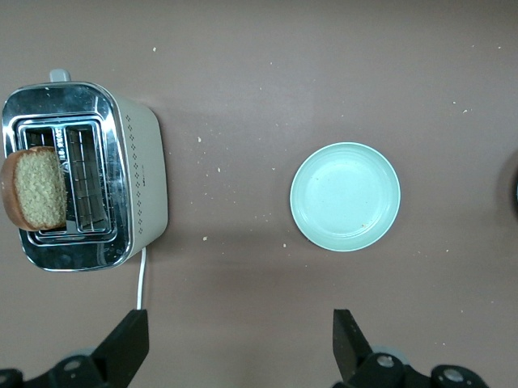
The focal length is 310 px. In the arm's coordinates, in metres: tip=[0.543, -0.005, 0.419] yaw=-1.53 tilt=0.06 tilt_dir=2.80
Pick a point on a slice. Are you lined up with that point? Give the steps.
Slice: at (33, 181)
Going straight down, the gripper lands at: (261, 198)
Gap right in the picture ≈ -0.272 m
Gap up in the picture ≈ 0.056 m
Picture right, in the arm's axes = (cos(yaw), sin(yaw)) = (cos(-1.53), sin(-1.53)) = (0.041, -0.999)
Picture up, in the arm's axes = (-sin(yaw), cos(yaw)) = (0.999, 0.041)
Move = gap right × picture right + gap up × picture up = -0.272 × (0.041, -0.999) + 0.056 × (0.999, 0.041) = (0.045, 0.274) m
Goal = tip + move = (0.543, -0.005) + (0.045, 0.274) = (0.588, 0.269) m
Length of the move = √(0.045² + 0.274²) = 0.278 m
Lined up (within 0.02 m)? 0.278 ≥ 0.02, so no
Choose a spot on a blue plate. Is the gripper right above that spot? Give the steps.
Blue plate: at (346, 191)
Going straight down, the gripper lands at: (261, 198)
Gap right in the picture ≈ 0.156 m
Gap up in the picture ≈ 0.010 m
Picture right, in the arm's axes = (cos(yaw), sin(yaw)) = (cos(-1.53), sin(-1.53)) = (0.041, -0.999)
Picture up, in the arm's axes = (-sin(yaw), cos(yaw)) = (0.999, 0.041)
Move = gap right × picture right + gap up × picture up = 0.156 × (0.041, -0.999) + 0.010 × (0.999, 0.041) = (0.016, -0.155) m
Goal = tip + move = (0.543, -0.005) + (0.016, -0.155) = (0.559, -0.160) m
Length of the move = √(0.016² + (-0.155)²) = 0.156 m
Lined up (within 0.02 m)? 0.156 ≥ 0.02, so no
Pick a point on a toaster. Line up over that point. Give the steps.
Toaster: at (103, 135)
Going straight down, the gripper lands at: (261, 198)
Gap right in the picture ≈ -0.193 m
Gap up in the picture ≈ 0.111 m
Picture right, in the arm's axes = (cos(yaw), sin(yaw)) = (cos(-1.53), sin(-1.53)) = (0.041, -0.999)
Picture up, in the arm's axes = (-sin(yaw), cos(yaw)) = (0.999, 0.041)
Move = gap right × picture right + gap up × picture up = -0.193 × (0.041, -0.999) + 0.111 × (0.999, 0.041) = (0.103, 0.197) m
Goal = tip + move = (0.543, -0.005) + (0.103, 0.197) = (0.646, 0.192) m
Length of the move = √(0.103² + 0.197²) = 0.222 m
Already lined up (within 0.02 m)? 0.222 ≥ 0.02, so no
